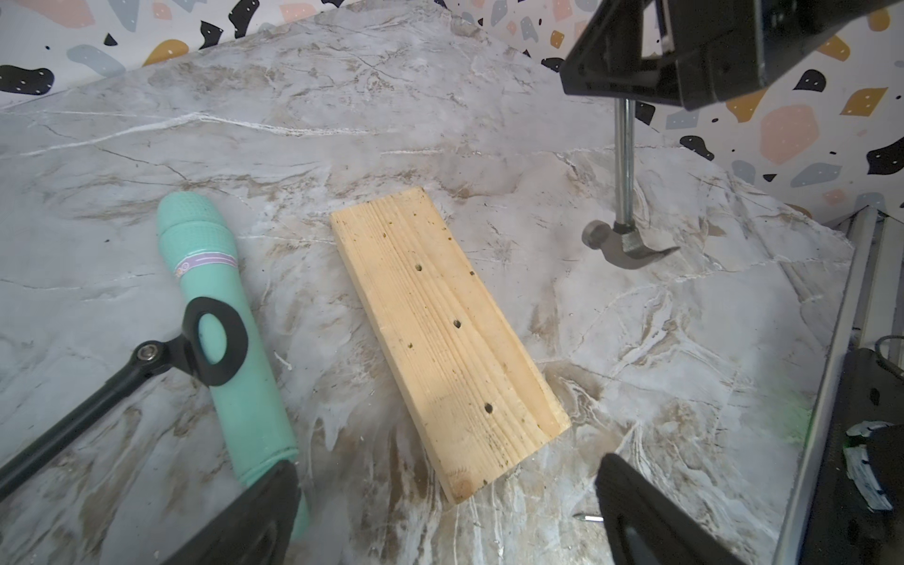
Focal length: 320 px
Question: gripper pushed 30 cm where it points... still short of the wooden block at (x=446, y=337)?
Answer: no

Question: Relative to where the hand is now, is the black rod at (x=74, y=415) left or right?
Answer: left

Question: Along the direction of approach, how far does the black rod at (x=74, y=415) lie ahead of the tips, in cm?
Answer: 5.8

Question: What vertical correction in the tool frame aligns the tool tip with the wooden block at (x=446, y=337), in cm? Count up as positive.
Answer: -2.5

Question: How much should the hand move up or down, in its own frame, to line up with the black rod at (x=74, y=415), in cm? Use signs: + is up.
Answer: -3.9

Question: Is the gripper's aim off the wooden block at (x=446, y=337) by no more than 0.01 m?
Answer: no

